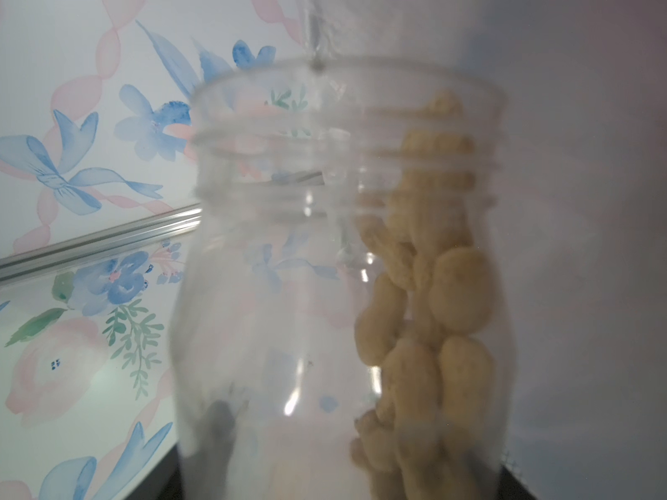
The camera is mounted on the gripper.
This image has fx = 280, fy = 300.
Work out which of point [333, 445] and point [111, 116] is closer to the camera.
Point [333, 445] sits closer.

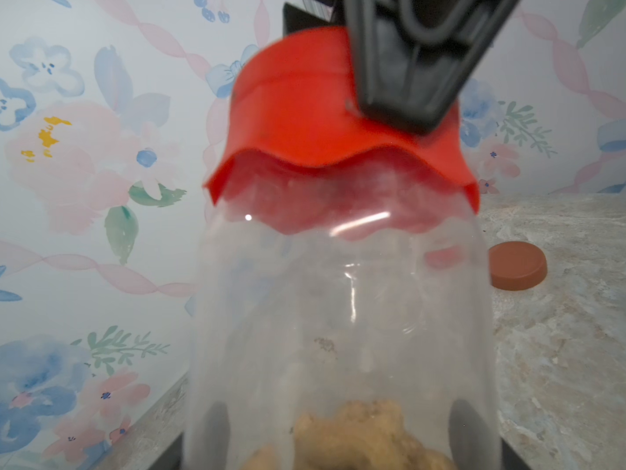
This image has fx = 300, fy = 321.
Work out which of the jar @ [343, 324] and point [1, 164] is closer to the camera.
The jar @ [343, 324] sits closer.

